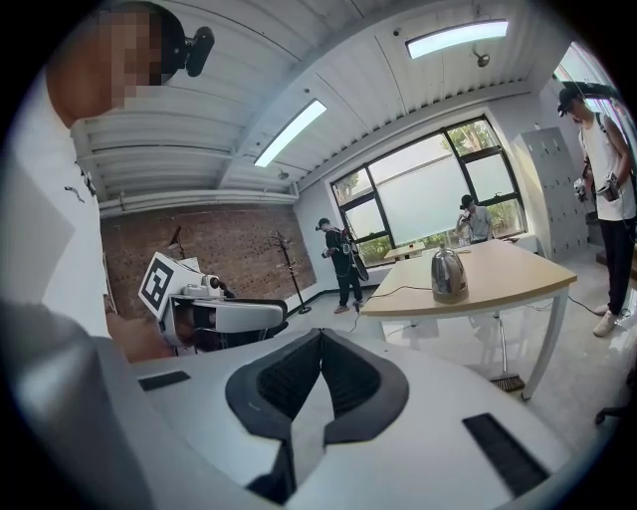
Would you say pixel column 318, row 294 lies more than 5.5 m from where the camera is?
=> no
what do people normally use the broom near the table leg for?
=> it's for sweeping dirt and dust off the floor.
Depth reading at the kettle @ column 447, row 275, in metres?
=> The camera is 0.47 m from the kettle @ column 447, row 275.
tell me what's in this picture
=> a fisheye view from a gripper of a bright room with a few people wearing headgear, a light wood table with a metal kettle on it, big windows and a brick wall.
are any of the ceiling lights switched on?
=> yes, the long ceiling lights are lit.
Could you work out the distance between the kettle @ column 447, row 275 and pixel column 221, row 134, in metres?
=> ~2.53 m
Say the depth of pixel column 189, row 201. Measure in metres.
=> Around 1.82 m.
